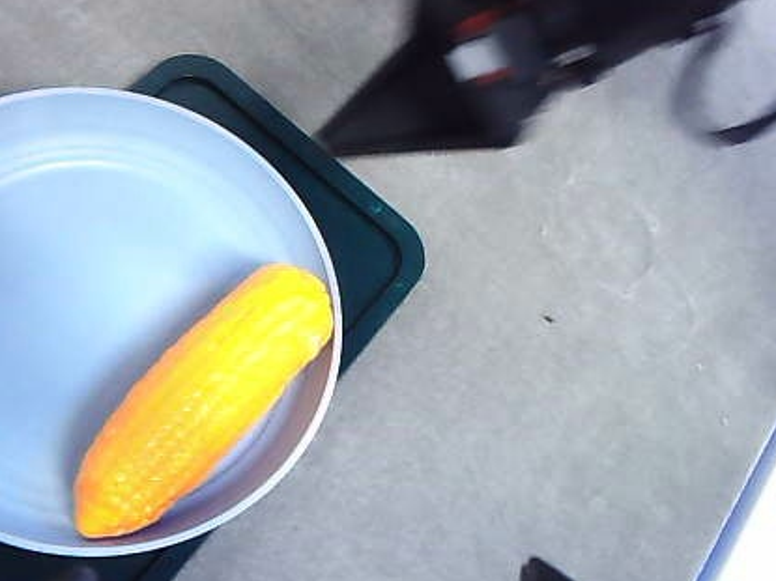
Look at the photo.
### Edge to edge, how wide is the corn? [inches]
1.8 inches

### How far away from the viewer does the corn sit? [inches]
13.2 inches

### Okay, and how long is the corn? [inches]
5.5 inches

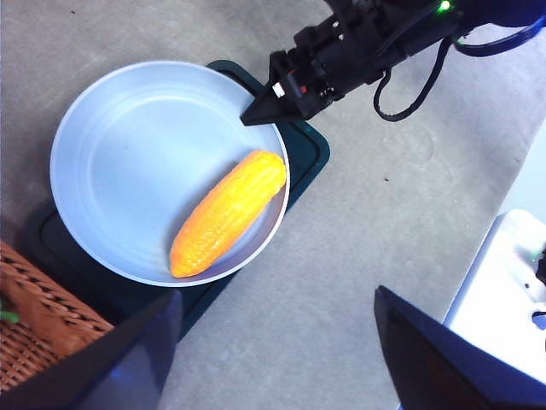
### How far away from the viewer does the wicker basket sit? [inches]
11.3 inches

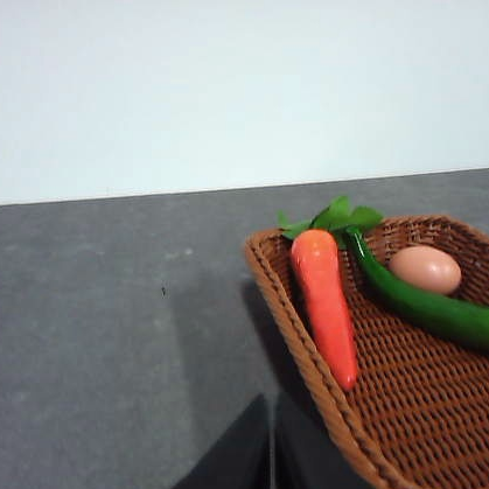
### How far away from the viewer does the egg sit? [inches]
16.8 inches

